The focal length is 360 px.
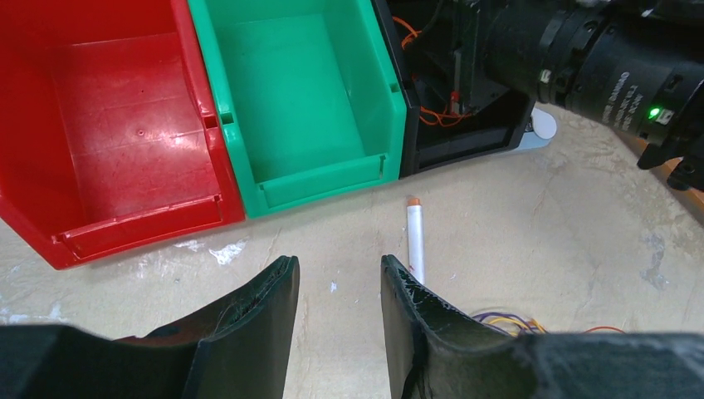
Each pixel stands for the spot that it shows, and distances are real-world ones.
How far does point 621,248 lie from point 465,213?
184 mm

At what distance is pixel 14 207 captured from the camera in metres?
0.187

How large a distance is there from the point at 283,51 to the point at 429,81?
131mm

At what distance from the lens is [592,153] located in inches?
14.94

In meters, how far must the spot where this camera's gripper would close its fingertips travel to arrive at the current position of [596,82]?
0.150

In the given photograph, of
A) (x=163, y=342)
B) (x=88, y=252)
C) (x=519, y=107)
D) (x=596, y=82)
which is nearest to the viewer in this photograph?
(x=163, y=342)

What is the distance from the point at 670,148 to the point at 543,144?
0.181 metres

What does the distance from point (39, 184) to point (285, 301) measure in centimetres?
19.9

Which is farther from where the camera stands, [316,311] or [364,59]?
[316,311]

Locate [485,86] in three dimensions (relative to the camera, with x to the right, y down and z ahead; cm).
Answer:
(8.4, -7.6, 23.4)

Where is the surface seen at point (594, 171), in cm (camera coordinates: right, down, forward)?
(25.2, -3.3, 37.6)

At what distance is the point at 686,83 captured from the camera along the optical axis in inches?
5.77

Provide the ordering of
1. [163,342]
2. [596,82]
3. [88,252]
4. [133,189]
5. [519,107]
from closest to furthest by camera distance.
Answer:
[163,342], [596,82], [88,252], [133,189], [519,107]

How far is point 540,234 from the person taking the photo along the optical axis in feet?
1.143

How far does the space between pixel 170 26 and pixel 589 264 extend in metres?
0.442

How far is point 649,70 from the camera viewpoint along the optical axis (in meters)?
0.154

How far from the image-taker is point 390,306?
108 mm

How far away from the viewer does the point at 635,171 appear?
1.279 ft

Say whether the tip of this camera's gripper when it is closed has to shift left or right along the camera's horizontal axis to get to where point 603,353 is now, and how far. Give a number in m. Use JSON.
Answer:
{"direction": "right", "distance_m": 0.030}

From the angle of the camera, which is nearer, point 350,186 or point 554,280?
point 350,186

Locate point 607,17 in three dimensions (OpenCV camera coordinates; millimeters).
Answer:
(116, -86, 164)

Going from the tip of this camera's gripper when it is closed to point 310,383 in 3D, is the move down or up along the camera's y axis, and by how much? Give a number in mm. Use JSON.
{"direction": "down", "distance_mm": 116}

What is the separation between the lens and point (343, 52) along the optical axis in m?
0.301

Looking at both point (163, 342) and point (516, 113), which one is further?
point (516, 113)

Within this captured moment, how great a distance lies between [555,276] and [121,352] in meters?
0.380

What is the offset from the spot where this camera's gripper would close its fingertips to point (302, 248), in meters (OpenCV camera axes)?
(-0.037, 0.013, 0.144)

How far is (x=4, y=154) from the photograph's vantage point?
18.9 cm
